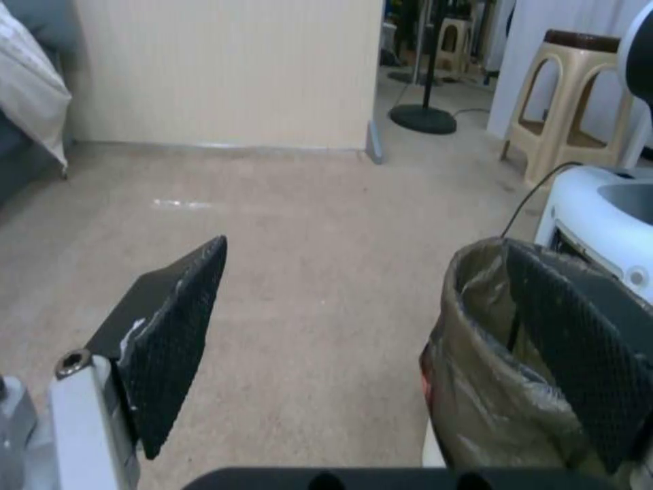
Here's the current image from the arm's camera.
[INFO] front-most of the spot at column 457, row 380, the trash can @ column 490, row 368: The trash can @ column 490, row 368.
[INFO] the spot at column 491, row 198 depth estimate: 123 centimeters.
[INFO] the spot at column 410, row 118 depth (from camera): 180 centimeters.
[INFO] the trash can @ column 490, row 368 / the spot at column 410, row 118 distance: 164 centimeters.
[INFO] the spot at column 317, row 105 distance from lens: 135 centimeters.
[INFO] sensor-to-spot at column 192, row 105 distance: 126 centimeters.
[INFO] the spot at column 78, row 102 distance to camera: 118 centimeters.
